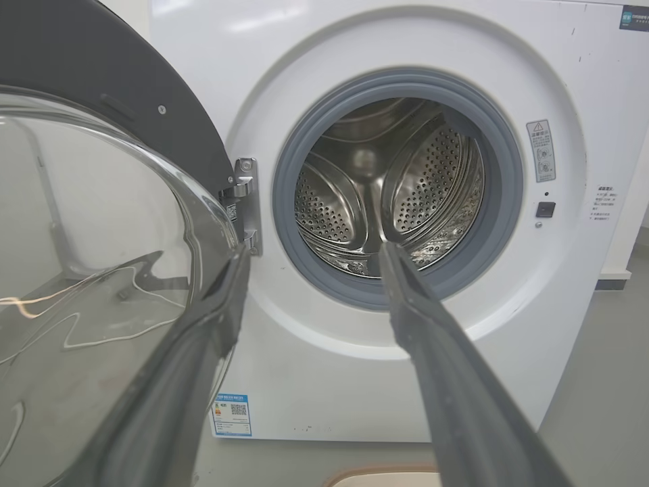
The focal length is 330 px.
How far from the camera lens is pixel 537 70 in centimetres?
38.0

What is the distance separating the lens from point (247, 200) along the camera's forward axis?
0.45 m

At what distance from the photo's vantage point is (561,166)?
0.43 m

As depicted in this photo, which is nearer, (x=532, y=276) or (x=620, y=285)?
(x=532, y=276)

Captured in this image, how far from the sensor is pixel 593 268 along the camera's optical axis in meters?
0.47

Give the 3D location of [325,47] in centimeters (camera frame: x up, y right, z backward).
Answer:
(23.1, 0.1, -38.1)

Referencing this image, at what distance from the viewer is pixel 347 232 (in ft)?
2.87

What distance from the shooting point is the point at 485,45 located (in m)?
0.37

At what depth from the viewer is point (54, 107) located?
214mm

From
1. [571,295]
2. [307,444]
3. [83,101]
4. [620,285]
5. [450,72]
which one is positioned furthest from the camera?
[620,285]

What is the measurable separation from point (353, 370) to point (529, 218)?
13.91 inches

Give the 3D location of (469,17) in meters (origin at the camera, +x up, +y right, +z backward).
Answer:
(0.250, 0.160, -0.354)

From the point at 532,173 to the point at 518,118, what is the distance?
7.7 centimetres

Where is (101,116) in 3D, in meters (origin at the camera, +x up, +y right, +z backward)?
(0.098, -0.172, -0.247)

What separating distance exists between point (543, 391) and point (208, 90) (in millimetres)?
700

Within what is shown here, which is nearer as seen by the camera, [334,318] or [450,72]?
[450,72]

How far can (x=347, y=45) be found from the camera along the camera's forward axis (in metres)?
0.38

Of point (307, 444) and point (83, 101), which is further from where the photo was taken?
point (307, 444)

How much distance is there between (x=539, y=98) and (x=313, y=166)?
0.50m

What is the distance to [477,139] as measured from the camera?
1.427 ft

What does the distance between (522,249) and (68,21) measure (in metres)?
0.56

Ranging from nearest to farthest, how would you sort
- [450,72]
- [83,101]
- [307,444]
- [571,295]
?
1. [83,101]
2. [450,72]
3. [571,295]
4. [307,444]

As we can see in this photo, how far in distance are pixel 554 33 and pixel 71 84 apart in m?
0.47
